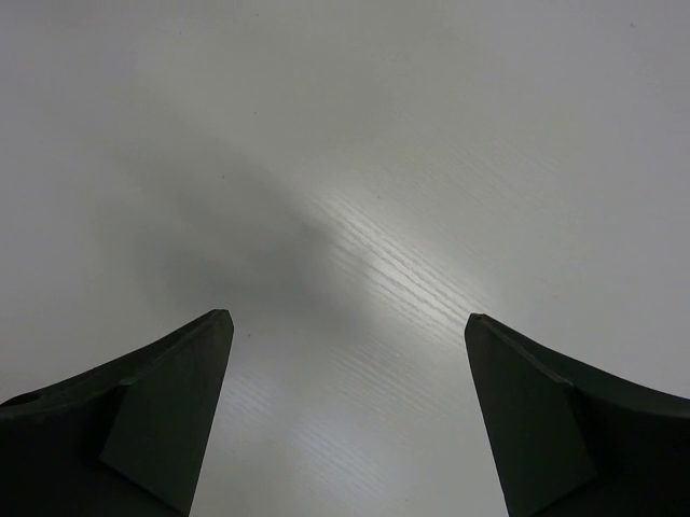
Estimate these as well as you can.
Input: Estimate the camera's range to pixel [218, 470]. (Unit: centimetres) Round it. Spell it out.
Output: thirty-one centimetres
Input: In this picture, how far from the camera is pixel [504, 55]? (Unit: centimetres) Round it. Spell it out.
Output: thirty-one centimetres
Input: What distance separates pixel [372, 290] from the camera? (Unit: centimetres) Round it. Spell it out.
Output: thirty-one centimetres
